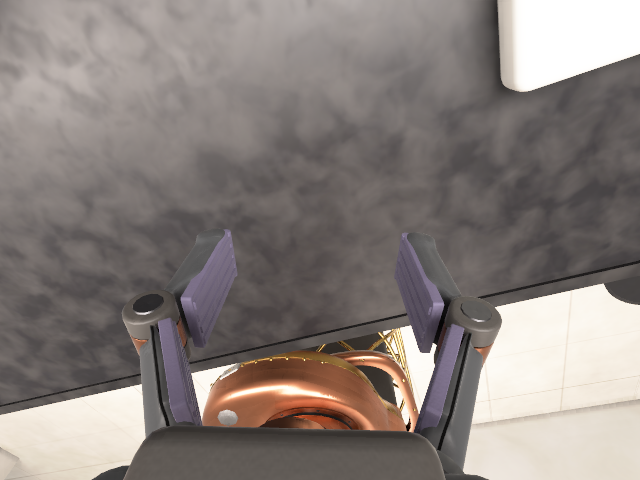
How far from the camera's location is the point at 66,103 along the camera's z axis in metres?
0.326

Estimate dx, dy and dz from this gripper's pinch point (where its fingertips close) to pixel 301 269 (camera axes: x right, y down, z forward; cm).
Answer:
(-2.3, 3.0, 30.1)

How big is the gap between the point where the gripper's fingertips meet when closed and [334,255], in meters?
0.288

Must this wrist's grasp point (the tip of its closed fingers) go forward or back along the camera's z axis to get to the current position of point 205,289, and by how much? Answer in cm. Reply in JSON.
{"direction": "back", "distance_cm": 2.6}

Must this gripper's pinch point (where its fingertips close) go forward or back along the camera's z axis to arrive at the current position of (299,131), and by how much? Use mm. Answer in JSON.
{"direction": "forward", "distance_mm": 201}

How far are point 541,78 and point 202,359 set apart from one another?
0.590 m

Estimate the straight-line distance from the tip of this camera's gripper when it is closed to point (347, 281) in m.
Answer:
0.317

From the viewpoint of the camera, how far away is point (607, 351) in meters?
1.858

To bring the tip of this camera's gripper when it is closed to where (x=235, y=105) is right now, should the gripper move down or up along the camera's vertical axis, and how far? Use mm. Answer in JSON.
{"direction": "up", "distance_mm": 148}

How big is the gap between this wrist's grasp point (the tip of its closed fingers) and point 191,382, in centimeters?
6.5

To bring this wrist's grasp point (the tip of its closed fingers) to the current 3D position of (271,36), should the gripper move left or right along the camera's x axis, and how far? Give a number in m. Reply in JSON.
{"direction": "left", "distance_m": 0.043}

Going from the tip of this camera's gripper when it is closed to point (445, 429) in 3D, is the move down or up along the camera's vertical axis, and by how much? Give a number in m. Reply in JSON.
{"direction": "down", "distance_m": 0.032}

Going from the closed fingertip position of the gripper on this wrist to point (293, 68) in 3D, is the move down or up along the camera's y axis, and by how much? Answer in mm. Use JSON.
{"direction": "up", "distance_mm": 176}

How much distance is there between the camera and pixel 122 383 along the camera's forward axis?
1.912ft

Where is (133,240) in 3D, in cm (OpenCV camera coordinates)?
(-24.5, 0.1, 41.6)

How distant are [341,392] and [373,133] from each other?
430 mm

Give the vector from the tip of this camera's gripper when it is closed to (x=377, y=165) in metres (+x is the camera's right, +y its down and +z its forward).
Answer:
(0.067, -0.094, 0.219)

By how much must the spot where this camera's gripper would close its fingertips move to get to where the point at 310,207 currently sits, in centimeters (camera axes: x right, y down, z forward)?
(-1.0, -5.0, 24.9)

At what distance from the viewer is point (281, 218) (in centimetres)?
39.4

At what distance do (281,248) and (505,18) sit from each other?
0.323 metres
